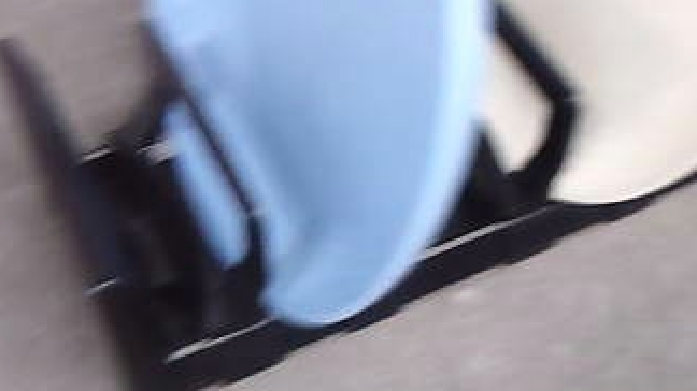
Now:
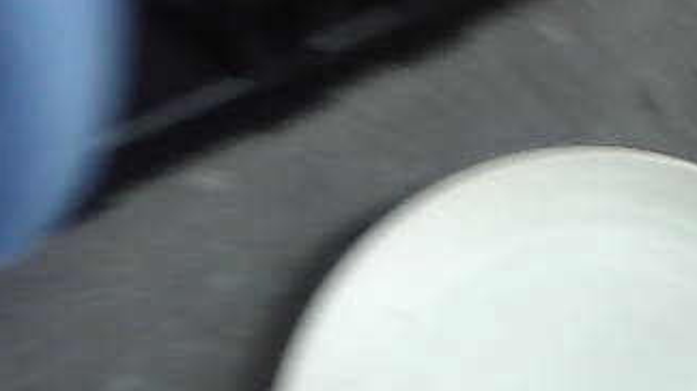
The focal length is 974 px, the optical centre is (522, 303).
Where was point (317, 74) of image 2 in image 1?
[546, 219]
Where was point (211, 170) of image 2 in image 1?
[467, 288]
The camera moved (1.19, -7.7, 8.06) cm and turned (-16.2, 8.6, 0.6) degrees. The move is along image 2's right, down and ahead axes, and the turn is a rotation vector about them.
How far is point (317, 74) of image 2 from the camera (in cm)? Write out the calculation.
In image 1: (546, 219)
Lens distortion: small
With the camera's turn undone = (546, 219) rotated by (16.2, -8.6, -0.6) degrees = (392, -75)
Shift in y = -75 - 74 = -149 px
Pixels from centre = -75 - 303 = -378 px
Depth = (focal length * move down - pixels from centre * move ahead) / shift = (974 * (-7.7) - (-378) * 8.06) / (-149) = (-7499.8 - (-3046.68)) / (-149) = -4453.12 / (-149) = 29.9 cm
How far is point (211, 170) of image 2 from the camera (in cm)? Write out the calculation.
In image 1: (467, 288)
Lens distortion: small
With the camera's turn undone = (467, 288) rotated by (16.2, -8.6, -0.6) degrees = (309, 1)
Shift in y = 1 - 170 = -169 px
Pixels from centre = 1 - 303 = -302 px
Depth = (focal length * move down - pixels from centre * move ahead) / shift = (974 * (-7.7) - (-302) * 8.06) / (-169) = (-7499.8 - (-2434.12)) / (-169) = -5065.68 / (-169) = 30.0 cm
